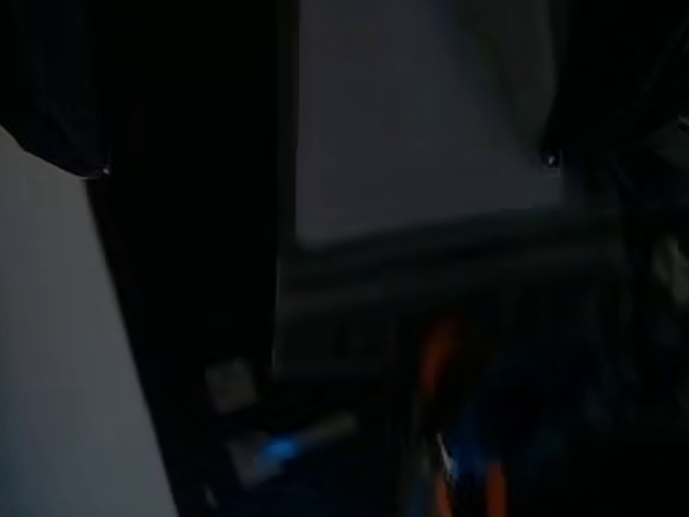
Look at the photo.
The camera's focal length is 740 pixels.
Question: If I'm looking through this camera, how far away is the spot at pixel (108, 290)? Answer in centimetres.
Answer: I'd estimate 90.2 centimetres.

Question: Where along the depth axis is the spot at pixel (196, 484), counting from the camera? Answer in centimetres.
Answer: Around 88.9 centimetres.

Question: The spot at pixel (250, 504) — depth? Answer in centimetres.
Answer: That's 88.1 centimetres.

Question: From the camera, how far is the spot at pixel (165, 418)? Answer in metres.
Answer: Estimated at 0.883 metres.

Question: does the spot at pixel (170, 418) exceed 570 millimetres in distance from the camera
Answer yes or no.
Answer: Yes

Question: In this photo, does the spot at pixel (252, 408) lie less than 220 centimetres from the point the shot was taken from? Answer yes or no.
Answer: Yes

